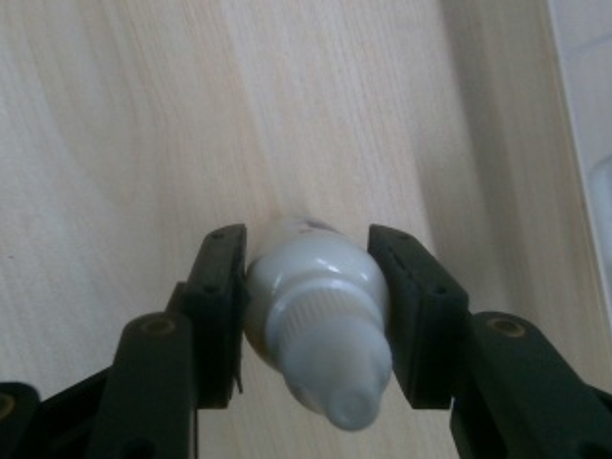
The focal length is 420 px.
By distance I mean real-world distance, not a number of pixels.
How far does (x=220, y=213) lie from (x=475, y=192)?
8.9cm

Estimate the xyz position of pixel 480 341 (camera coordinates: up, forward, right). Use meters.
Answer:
(-0.018, 0.068, 0.027)

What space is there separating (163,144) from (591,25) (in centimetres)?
14.9

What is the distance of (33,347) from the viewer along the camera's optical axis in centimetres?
13.1

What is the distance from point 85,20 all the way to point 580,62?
0.537 feet

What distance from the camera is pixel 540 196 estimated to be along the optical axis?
155 mm

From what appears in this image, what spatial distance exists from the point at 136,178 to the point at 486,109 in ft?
0.39

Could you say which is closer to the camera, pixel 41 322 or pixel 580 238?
pixel 41 322

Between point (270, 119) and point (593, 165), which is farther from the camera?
point (593, 165)

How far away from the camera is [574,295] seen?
6.42 inches

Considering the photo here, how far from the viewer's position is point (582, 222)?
159mm

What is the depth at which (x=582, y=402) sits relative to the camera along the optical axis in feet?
0.18

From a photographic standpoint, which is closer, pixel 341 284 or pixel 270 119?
pixel 341 284

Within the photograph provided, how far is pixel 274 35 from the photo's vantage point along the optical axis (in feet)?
0.43

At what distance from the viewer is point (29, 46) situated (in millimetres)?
120

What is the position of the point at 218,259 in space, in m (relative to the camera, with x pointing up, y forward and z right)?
(-0.006, 0.086, -0.018)

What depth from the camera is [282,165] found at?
0.14m

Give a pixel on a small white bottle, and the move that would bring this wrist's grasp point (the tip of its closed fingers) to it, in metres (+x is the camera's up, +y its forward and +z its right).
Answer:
(322, 310), offset (-0.007, -0.041, 0.005)
